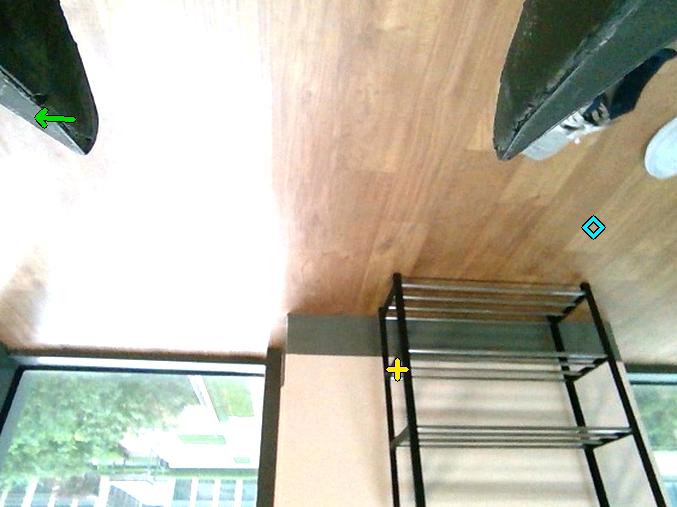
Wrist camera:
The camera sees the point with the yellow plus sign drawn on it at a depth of 124 cm.
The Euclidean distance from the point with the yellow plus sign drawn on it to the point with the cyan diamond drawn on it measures 57 cm.
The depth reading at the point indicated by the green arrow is 8 cm.
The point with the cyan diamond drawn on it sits 101 cm from the camera.
